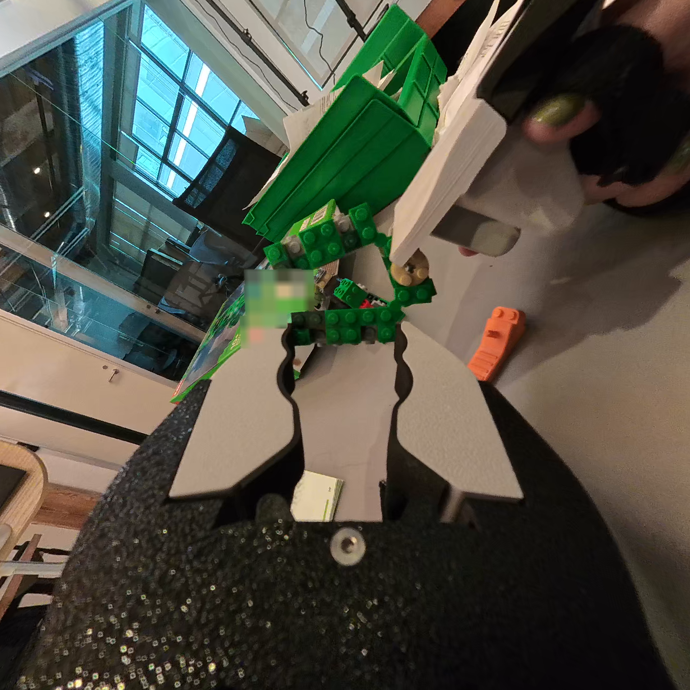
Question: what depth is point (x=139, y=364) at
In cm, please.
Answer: 335.7

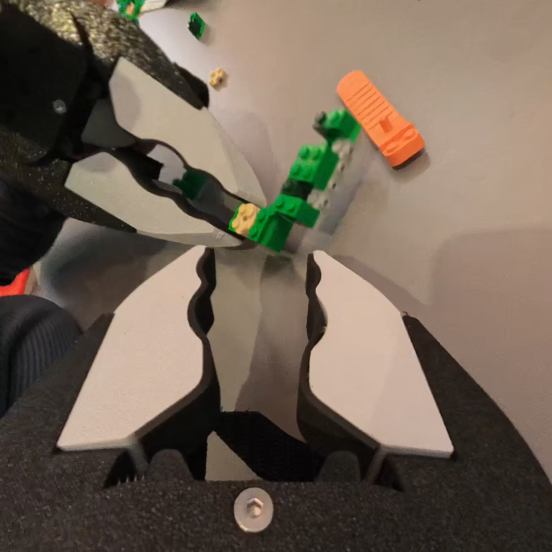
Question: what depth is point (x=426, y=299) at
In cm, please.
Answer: 13.5

